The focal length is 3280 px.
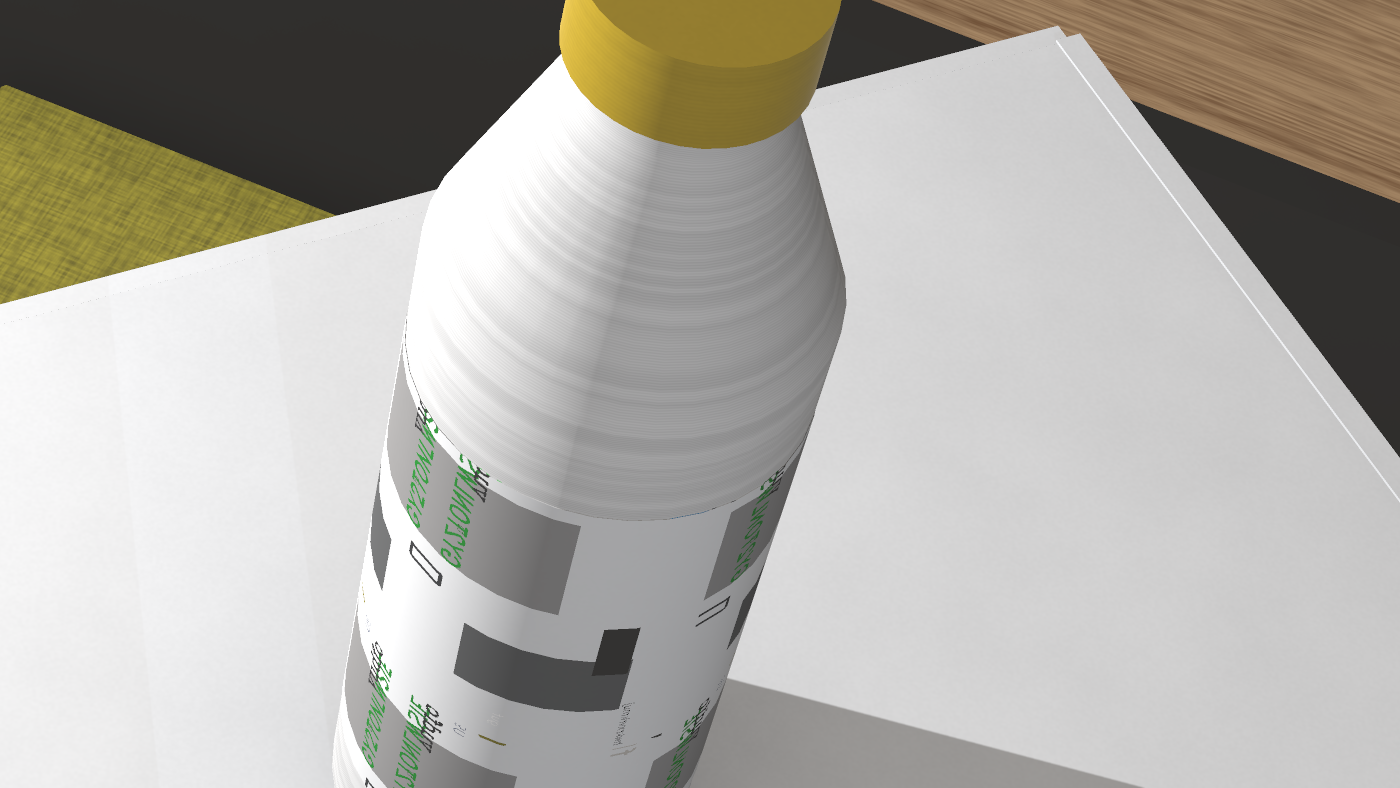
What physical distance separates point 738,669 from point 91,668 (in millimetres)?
99

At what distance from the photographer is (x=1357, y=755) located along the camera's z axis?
521mm

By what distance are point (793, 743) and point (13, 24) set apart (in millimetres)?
819

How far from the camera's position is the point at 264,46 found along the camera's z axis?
1.211 meters

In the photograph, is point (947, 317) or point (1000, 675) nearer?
point (1000, 675)

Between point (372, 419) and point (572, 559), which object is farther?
point (372, 419)

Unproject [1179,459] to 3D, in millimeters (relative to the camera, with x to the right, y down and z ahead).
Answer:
(81, 11, 553)

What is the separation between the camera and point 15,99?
1272 mm

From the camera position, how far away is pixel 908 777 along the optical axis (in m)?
0.503

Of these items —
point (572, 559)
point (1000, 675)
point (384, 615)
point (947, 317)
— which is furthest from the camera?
point (947, 317)

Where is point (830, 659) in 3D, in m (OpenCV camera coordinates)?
(0.020, 0.042, 0.514)

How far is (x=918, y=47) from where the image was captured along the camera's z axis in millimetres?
1111

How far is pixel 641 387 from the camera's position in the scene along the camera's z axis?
1.256 feet

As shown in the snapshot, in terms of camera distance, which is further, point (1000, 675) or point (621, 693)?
point (1000, 675)

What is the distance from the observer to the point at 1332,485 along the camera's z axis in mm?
556

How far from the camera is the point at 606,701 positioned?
431 mm

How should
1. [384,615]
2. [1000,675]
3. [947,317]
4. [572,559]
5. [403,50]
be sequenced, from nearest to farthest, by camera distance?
1. [572,559]
2. [384,615]
3. [1000,675]
4. [947,317]
5. [403,50]

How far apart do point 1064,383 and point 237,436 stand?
0.463 ft

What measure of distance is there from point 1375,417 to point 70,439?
0.721 metres

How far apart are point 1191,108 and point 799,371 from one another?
224.2 cm

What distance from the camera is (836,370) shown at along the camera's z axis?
1.810ft

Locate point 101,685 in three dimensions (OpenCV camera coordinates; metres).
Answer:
(-0.089, 0.043, 0.488)

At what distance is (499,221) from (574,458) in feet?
0.098
